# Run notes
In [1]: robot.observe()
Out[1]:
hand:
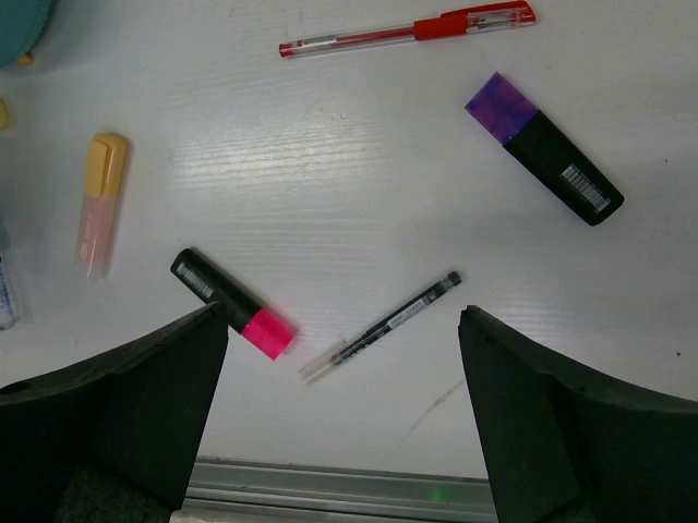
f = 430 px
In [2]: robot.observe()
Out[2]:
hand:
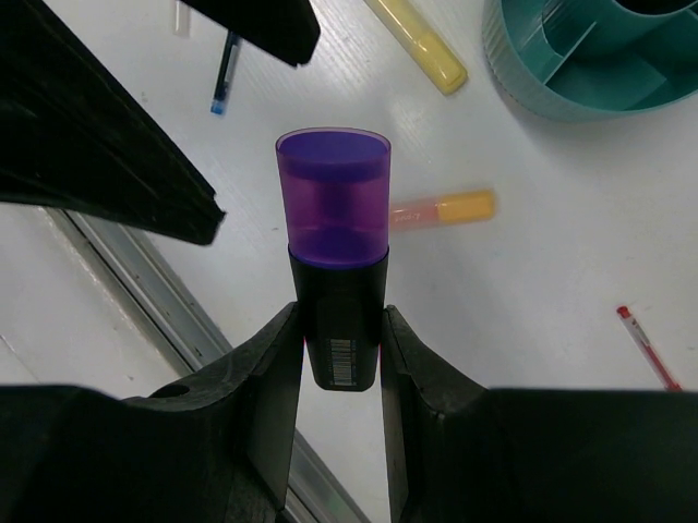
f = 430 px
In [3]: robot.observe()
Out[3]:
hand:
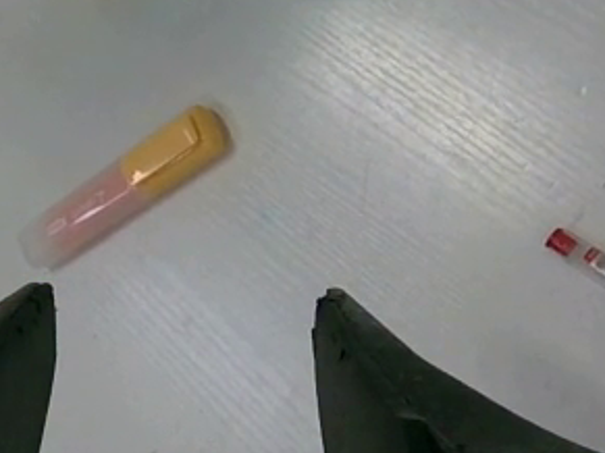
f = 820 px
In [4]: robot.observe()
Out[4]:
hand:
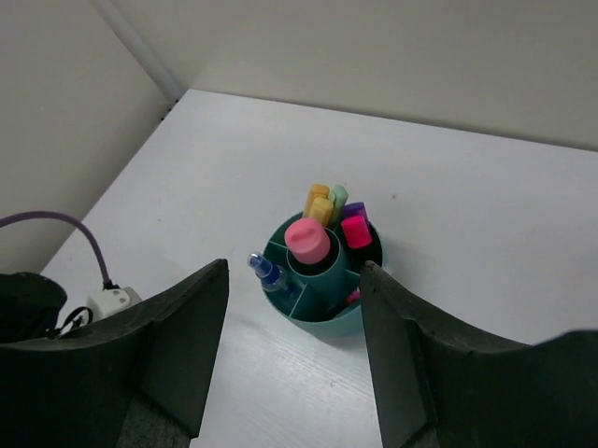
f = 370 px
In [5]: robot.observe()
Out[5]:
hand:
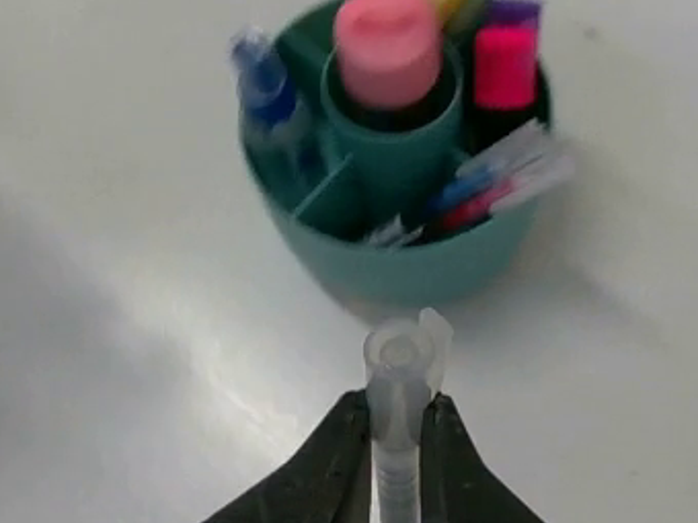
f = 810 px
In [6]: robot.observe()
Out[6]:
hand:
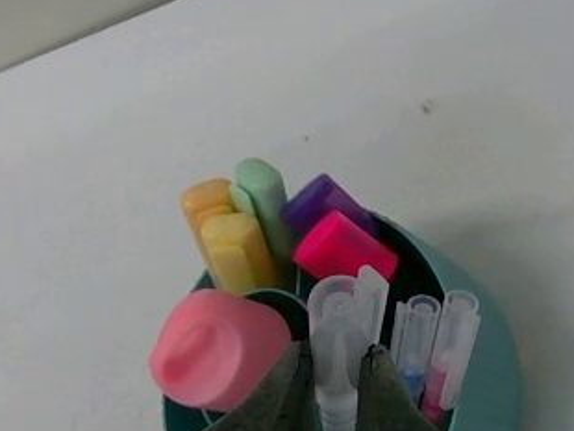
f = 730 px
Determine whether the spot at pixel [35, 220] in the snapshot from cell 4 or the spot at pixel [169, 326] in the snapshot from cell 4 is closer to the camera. The closer one is the spot at pixel [169, 326] in the snapshot from cell 4.
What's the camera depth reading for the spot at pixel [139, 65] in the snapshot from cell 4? I'd say 81.7 cm.
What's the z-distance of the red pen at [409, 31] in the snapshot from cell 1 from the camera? I'd say 24.7 cm.
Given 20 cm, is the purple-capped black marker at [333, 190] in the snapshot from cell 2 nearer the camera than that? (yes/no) Yes
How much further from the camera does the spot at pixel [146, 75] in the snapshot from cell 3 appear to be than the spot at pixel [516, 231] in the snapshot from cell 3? Estimated 6.9 cm.
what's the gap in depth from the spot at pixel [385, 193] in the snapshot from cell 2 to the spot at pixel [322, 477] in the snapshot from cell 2 The spot at pixel [322, 477] in the snapshot from cell 2 sits 33.7 cm further back.
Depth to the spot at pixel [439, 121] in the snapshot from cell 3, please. Roughly 30.9 cm from the viewpoint.
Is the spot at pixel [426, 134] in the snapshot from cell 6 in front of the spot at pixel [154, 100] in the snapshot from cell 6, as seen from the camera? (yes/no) Yes
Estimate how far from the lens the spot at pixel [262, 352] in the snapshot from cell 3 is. Looks like 34.0 cm.
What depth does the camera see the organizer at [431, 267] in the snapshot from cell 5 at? Somewhere near 36.6 cm.
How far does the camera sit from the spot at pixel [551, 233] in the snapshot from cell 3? Maybe 29.2 cm.
